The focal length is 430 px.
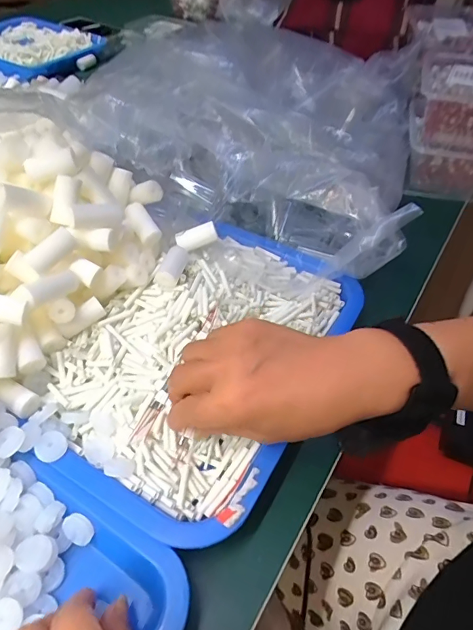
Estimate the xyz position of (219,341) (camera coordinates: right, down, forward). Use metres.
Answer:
(-0.012, 0.019, 0.301)

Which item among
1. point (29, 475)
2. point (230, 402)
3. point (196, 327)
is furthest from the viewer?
point (196, 327)

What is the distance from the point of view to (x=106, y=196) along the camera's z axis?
14.95 inches

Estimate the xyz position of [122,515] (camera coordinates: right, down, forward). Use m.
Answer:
(-0.073, 0.129, 0.279)

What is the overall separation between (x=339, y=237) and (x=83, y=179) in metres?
0.290

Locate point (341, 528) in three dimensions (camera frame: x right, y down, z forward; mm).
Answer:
(116, 238, 483)

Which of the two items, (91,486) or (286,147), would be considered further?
(286,147)

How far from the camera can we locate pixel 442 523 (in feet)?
1.475

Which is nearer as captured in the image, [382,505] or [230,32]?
[382,505]

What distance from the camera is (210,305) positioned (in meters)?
0.388

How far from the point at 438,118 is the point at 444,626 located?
1.867 feet

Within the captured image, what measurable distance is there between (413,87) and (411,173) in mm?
162

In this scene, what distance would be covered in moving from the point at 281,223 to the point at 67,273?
0.247m

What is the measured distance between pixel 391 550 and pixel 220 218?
1.297 ft

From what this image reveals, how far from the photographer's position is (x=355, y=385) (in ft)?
0.880

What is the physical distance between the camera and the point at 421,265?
0.659 m

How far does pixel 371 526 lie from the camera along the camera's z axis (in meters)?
0.469

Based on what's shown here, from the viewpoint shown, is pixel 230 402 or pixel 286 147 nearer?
pixel 230 402

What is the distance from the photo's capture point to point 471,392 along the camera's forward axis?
0.288 meters

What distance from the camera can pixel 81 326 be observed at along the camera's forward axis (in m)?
0.372

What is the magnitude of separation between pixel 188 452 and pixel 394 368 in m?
0.162

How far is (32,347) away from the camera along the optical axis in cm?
33.6

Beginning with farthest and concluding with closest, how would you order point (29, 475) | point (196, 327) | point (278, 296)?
point (278, 296) → point (196, 327) → point (29, 475)
